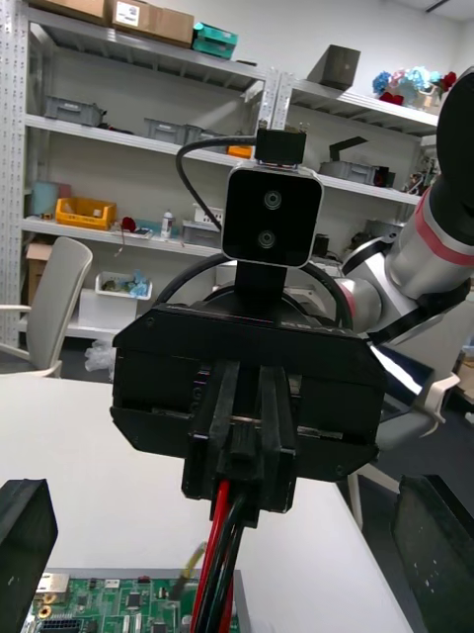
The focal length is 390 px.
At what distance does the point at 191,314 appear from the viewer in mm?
175

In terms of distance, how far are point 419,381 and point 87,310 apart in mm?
1990

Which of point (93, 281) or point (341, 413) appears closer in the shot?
point (341, 413)

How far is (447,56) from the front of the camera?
266.7 centimetres

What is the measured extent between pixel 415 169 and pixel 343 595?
303.5 centimetres

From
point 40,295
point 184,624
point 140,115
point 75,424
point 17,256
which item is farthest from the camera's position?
point 140,115

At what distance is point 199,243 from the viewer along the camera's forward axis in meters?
2.523

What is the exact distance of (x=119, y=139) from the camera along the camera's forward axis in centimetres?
215.3

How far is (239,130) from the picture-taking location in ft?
8.788

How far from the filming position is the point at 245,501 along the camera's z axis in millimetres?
99

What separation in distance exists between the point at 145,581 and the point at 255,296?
28.7 cm

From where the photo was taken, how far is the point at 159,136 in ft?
7.341

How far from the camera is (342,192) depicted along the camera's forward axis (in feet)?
9.690

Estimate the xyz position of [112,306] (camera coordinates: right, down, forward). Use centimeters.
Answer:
(-80.1, -5.9, 255.3)

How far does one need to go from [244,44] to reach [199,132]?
29.33 inches

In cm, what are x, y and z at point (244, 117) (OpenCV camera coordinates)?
(7.4, -136.3, 265.5)

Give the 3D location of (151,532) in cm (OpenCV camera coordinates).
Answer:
(-12.1, 32.0, 56.5)

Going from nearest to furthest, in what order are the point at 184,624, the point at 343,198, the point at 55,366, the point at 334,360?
1. the point at 334,360
2. the point at 184,624
3. the point at 55,366
4. the point at 343,198

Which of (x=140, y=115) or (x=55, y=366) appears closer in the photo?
(x=55, y=366)

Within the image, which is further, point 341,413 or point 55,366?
point 55,366

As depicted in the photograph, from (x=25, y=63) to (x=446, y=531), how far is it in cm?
258.0

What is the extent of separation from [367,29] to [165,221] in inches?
73.23

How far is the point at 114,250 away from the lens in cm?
267.2
